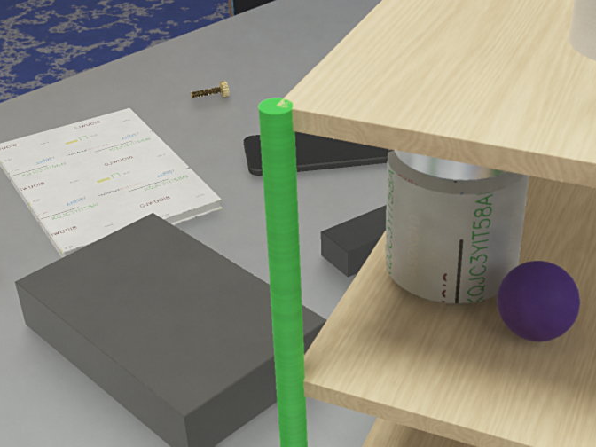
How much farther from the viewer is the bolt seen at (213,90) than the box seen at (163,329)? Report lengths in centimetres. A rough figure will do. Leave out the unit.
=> 41
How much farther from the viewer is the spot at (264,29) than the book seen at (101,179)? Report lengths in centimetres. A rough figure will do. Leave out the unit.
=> 34
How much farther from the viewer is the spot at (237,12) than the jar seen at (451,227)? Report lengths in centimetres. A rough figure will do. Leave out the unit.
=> 206
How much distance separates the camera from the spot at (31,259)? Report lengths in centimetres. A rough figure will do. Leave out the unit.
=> 87
